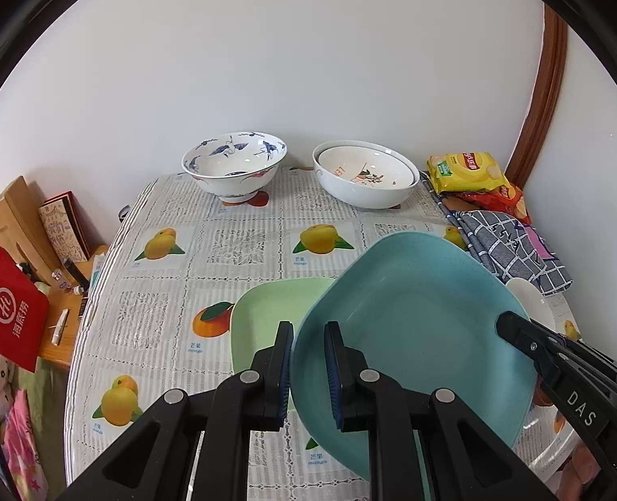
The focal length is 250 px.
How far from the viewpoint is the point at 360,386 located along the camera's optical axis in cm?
6.9

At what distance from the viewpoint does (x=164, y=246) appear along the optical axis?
0.332 meters

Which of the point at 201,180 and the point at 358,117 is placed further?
the point at 358,117

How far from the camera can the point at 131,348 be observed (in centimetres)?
22.2

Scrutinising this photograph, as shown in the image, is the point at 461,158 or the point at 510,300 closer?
the point at 510,300

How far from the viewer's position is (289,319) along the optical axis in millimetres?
263

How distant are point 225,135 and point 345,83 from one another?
258 millimetres

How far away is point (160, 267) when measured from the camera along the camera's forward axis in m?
0.305

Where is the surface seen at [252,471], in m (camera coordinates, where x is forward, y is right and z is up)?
(0.154, -0.051, -0.201)

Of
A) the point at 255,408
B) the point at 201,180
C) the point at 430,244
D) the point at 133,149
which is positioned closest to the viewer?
the point at 255,408

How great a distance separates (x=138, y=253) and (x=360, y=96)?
0.497 meters

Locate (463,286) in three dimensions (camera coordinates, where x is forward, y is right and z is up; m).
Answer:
(0.139, 0.101, -0.022)

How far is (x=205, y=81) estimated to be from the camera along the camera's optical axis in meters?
0.366

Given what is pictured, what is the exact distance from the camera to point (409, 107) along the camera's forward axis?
1.452 ft

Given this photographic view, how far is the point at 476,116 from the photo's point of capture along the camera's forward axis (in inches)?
17.53

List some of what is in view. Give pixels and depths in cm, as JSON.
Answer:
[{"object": "blue plate", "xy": [412, 329], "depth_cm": 12.9}, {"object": "blue-patterned bowl", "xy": [235, 164], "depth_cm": 45.6}, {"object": "green plate", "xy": [271, 317], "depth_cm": 26.4}, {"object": "nested white bowls", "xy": [364, 176], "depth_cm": 48.0}, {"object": "tablecloth", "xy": [231, 244], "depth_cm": 34.4}]

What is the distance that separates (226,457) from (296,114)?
516 millimetres

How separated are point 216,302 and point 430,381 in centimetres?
24.5
